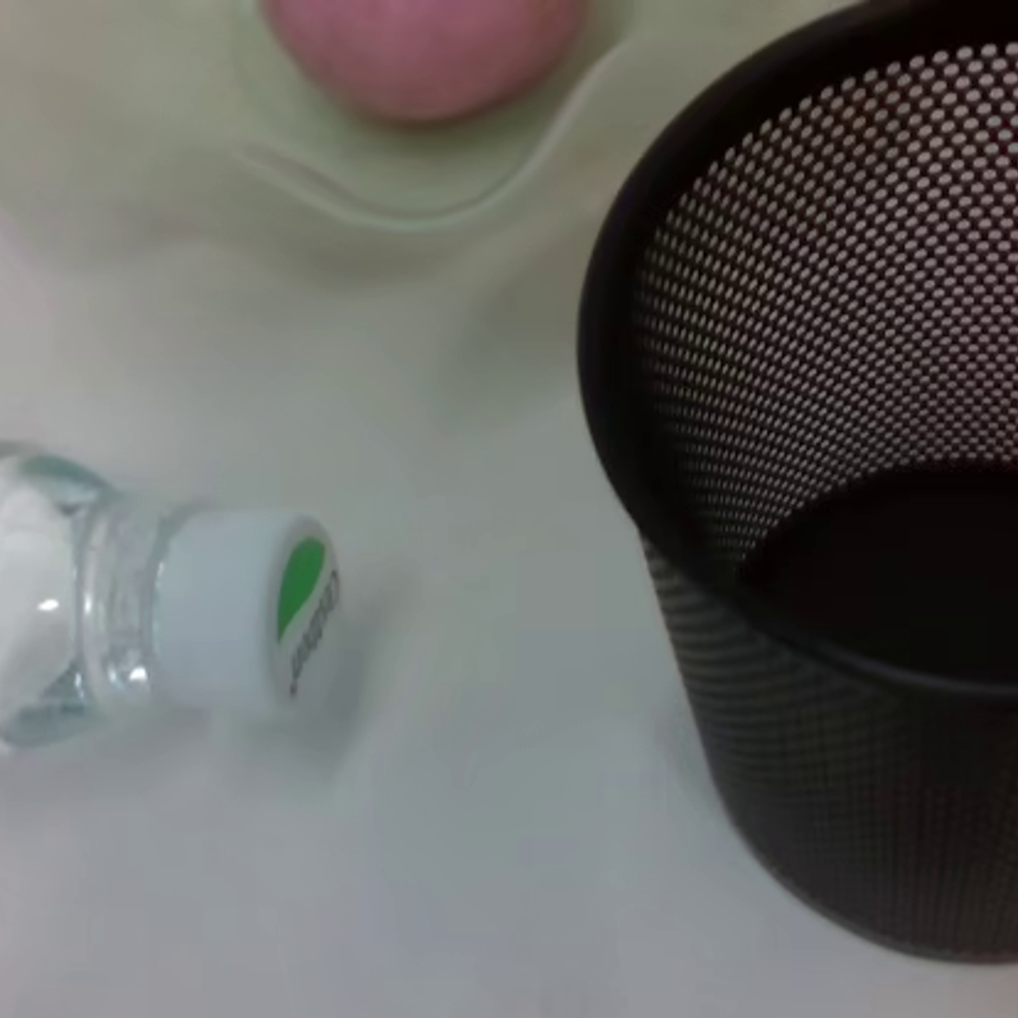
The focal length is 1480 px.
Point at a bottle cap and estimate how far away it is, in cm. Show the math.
Pixel: (261, 606)
Edges: (229, 706), (258, 511)
Size in pixels = √((258 - 229)² + (706 - 511)²) = 197 px
Actual size ≈ 3.0 cm
Depth = focal length × actual size / size in pixels = 1480 × 3.0 / 197 = 22.5 cm
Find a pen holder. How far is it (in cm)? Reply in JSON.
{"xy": [957, 615], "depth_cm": 23.5}
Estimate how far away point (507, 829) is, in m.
0.239
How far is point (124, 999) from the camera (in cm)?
24.0
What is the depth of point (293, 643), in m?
0.226
